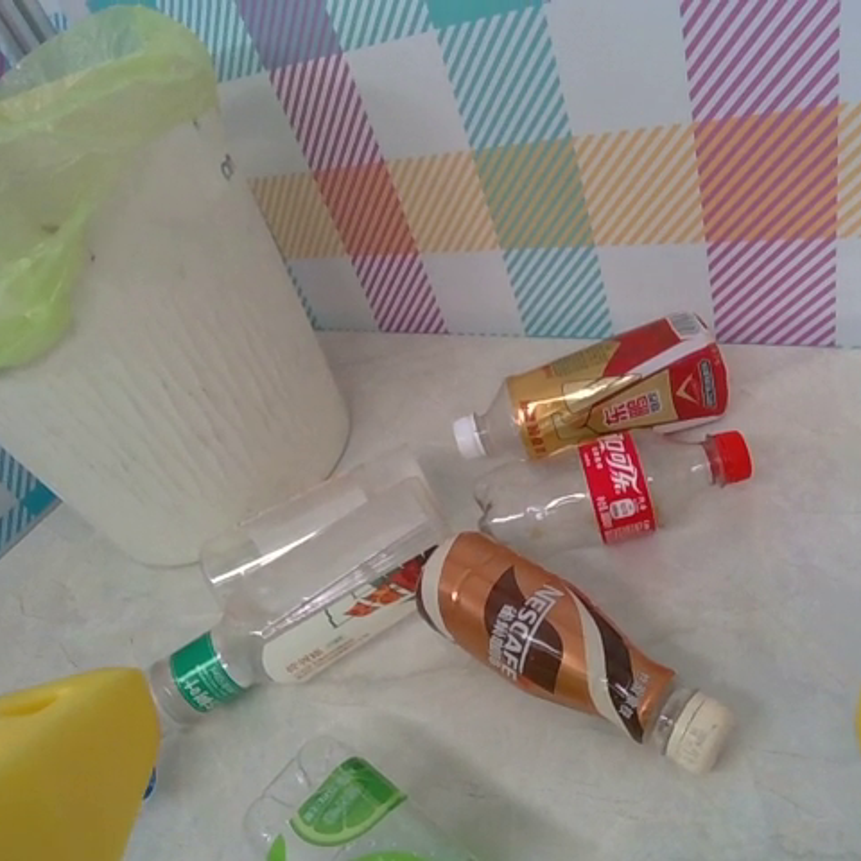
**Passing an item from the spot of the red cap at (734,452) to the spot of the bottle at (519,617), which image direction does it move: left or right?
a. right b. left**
b.

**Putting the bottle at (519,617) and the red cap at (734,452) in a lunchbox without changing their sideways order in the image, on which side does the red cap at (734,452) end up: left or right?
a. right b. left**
a.

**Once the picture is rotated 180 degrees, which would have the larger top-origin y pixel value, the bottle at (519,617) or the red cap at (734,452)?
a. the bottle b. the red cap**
b.

